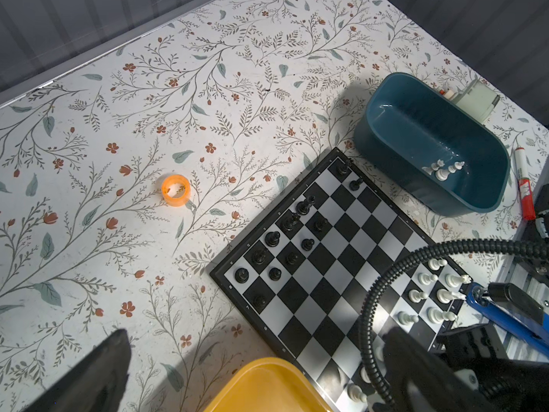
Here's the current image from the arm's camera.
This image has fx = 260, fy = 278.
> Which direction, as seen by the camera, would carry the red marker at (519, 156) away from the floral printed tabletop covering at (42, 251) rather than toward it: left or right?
right
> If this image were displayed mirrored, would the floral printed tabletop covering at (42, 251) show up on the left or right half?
right
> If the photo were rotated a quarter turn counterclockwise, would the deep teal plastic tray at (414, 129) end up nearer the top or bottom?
top
